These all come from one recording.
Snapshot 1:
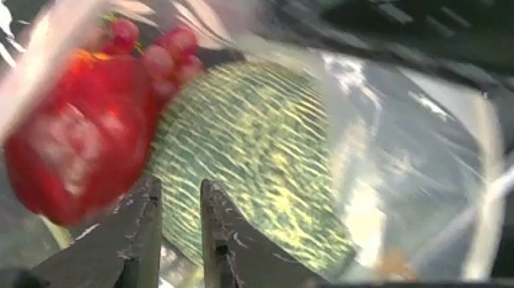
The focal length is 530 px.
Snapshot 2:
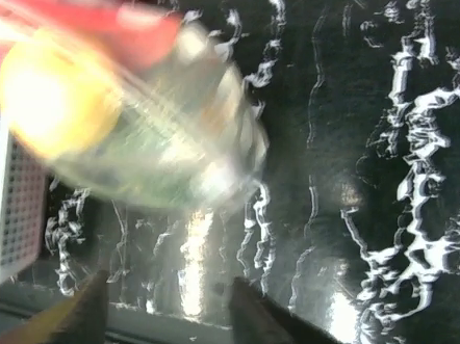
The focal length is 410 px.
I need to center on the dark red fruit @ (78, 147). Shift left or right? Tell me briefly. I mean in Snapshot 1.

From what I can see, left.

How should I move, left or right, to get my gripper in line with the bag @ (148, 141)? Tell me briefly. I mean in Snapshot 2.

Left, that's it.

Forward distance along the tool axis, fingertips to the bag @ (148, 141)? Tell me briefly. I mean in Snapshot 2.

3.9 inches along the approach axis.

